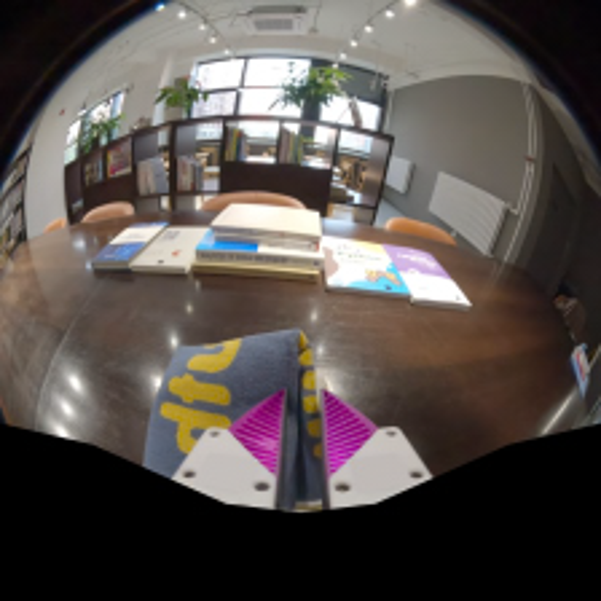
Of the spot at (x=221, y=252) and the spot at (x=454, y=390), the spot at (x=221, y=252) is higher.
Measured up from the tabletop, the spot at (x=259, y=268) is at 0.020 metres.
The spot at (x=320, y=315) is 0.000 metres above the tabletop.
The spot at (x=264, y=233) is 0.074 metres above the tabletop.
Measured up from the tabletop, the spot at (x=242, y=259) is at 0.033 metres.
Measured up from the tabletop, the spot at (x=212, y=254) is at 0.040 metres.
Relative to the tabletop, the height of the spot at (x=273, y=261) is 0.032 metres.
